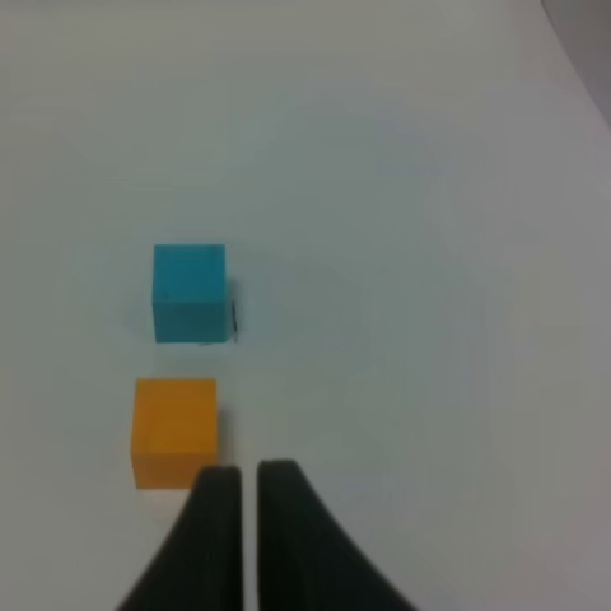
**Treated as a south-up map, would the blue cube at 190,302 lie to the north of the small orange cube at 176,407?**
no

**A horizontal line sweeps up the photo from the bottom edge. Which of the small orange cube at 176,407 or the blue cube at 190,302 does it touch first?**
the small orange cube

